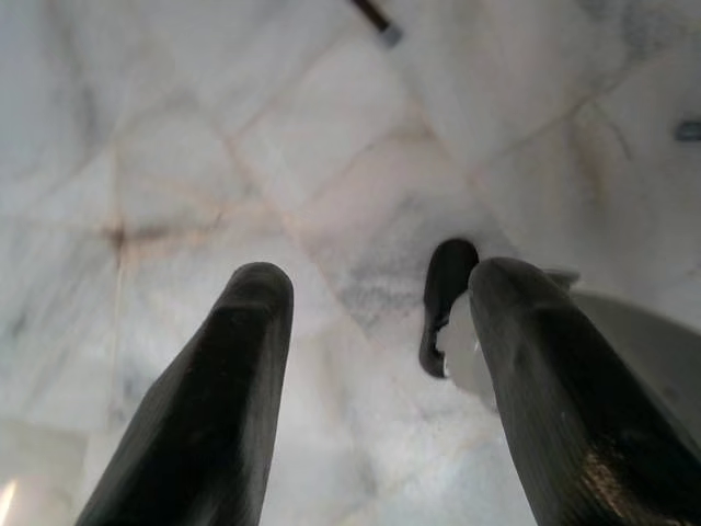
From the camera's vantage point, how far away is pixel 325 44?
25.54 inches

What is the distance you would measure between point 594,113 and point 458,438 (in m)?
0.495

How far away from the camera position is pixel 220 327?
0.069 m

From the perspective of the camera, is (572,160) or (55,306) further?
(55,306)

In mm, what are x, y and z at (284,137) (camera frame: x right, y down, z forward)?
(-101, -182, 653)

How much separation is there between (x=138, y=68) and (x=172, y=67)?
5.4cm

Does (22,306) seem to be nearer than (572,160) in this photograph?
No

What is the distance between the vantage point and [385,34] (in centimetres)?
64.0

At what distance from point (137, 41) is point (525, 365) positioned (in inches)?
30.65

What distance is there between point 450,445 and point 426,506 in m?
0.099

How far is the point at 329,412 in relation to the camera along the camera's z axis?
65.9 cm

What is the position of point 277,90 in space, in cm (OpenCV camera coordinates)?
(-11.1, -25.1, 65.3)

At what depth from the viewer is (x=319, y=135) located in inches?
25.49

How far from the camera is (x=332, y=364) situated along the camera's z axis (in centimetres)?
65.6

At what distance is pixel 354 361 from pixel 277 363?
1.927 feet

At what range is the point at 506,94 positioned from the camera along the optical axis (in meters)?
0.623

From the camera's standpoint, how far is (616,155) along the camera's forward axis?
61.0 cm

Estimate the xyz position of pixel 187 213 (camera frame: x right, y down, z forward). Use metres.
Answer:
(-0.249, -0.073, 0.672)

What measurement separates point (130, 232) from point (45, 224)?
0.142 m

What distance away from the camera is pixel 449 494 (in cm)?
64.9
